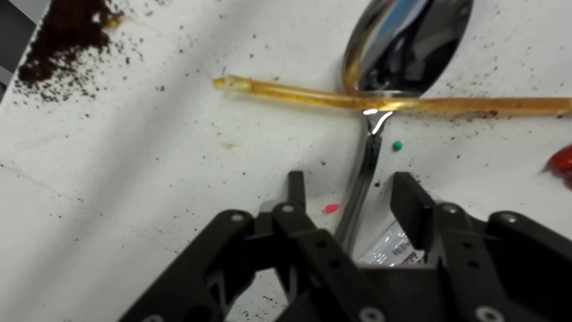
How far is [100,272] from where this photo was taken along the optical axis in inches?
7.86

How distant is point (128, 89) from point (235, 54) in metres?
0.048

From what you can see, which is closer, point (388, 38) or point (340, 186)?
point (388, 38)

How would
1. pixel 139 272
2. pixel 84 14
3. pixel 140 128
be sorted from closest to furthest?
pixel 84 14 < pixel 140 128 < pixel 139 272

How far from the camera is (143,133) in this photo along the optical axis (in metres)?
0.150

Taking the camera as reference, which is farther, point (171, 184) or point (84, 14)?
point (171, 184)

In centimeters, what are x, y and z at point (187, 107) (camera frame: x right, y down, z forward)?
(-4.4, -2.4, 14.4)

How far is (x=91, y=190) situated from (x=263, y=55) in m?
0.112

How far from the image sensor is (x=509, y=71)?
141 millimetres

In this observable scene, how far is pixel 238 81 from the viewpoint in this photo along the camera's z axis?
0.452ft

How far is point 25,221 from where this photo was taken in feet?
0.576

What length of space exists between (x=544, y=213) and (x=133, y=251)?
238 millimetres

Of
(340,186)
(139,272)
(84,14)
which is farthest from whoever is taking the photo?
(139,272)

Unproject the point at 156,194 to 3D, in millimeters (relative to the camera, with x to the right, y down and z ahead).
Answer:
(-68, 16, 169)

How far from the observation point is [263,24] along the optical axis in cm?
12.7

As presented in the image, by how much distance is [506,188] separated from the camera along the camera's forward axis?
0.581 feet

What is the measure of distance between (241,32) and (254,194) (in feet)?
0.264

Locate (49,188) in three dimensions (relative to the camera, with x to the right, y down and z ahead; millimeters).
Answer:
(-120, 13, 164)

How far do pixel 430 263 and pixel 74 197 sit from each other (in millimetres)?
169

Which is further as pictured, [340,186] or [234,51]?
[340,186]

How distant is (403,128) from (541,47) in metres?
0.062

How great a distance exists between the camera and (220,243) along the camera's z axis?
10.2 centimetres

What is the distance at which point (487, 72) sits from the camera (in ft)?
0.463
